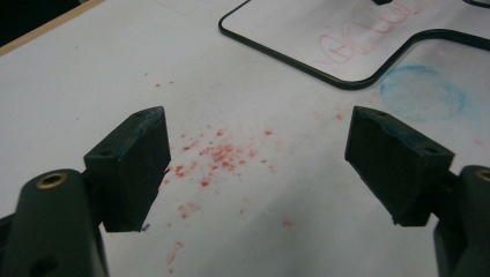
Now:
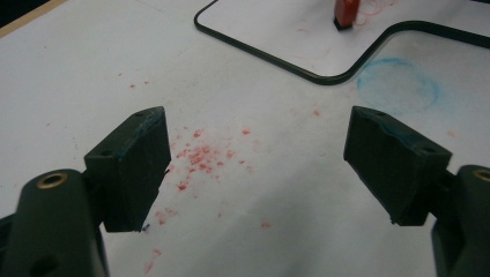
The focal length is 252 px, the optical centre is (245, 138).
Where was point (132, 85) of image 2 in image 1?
[157, 85]
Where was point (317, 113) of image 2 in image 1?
[339, 117]
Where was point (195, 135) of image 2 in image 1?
[219, 134]
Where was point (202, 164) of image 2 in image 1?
[225, 162]
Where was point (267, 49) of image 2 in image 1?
[290, 53]
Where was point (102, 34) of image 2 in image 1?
[129, 35]
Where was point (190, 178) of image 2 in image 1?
[212, 175]
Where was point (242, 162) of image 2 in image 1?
[264, 161]
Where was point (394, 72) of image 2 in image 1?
[418, 79]
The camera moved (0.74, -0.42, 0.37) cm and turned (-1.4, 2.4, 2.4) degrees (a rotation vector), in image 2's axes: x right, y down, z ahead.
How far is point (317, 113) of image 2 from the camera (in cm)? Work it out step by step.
In image 1: (339, 117)
Lens distortion: small
Without the rotation = (339, 117) rotated by (1.4, -2.4, -2.4) degrees = (326, 107)
Shift in x = 326 - 317 = 9 px, too small to triangulate
Depth by eye ~ 15.5 cm
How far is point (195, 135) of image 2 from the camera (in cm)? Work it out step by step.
In image 1: (219, 134)
Lens distortion: small
Without the rotation = (219, 134) rotated by (1.4, -2.4, -2.4) degrees = (208, 129)
Shift in x = 208 - 195 = 13 px
Pixels from centre = 208 - 245 = -37 px
Depth = (focal length * move right - pixels from centre * move ahead) / shift = (252 * 0.74 - (-37) * 0.37) / 13 = (186.48 - (-13.69)) / 13 = 200.17 / 13 = 15.4 cm
